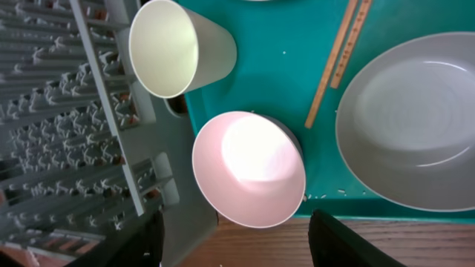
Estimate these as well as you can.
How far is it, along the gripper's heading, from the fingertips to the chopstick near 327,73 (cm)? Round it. 15 centimetres
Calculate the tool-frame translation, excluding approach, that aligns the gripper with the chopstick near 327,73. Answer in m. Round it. Right: 0.08 metres; up: 0.03 metres
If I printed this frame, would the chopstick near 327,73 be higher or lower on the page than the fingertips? Higher
